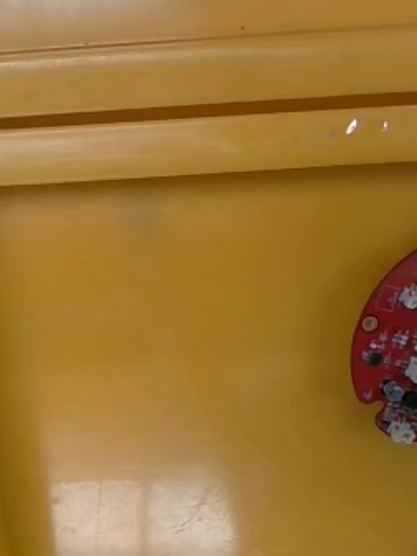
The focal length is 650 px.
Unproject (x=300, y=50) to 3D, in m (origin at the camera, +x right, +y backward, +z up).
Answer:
(0.024, -0.171, 0.059)

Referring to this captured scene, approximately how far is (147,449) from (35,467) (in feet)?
0.166

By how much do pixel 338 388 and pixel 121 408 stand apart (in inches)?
3.61

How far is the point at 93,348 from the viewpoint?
266 millimetres

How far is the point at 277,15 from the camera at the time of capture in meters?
0.229

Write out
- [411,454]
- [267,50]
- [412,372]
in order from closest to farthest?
[267,50], [412,372], [411,454]

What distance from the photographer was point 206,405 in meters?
0.271

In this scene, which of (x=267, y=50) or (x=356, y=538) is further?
(x=356, y=538)

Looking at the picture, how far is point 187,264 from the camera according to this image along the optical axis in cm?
25.4

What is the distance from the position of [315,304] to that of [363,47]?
0.112m

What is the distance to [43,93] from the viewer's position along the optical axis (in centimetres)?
17.7

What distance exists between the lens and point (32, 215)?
25.1 centimetres

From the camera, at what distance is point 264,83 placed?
0.174 metres

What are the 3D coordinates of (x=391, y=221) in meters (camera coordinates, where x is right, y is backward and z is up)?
(0.070, -0.246, 0.021)

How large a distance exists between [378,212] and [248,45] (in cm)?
9.8

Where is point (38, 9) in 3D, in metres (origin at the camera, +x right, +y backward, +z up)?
(-0.059, -0.231, 0.093)

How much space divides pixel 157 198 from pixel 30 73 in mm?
81

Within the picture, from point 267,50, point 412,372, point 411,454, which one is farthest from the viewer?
point 411,454

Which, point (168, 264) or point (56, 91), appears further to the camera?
point (168, 264)

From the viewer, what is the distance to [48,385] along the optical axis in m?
0.271

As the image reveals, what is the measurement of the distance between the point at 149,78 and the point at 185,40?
66 millimetres

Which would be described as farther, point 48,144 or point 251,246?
point 251,246

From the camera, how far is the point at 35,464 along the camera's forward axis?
28.3 centimetres
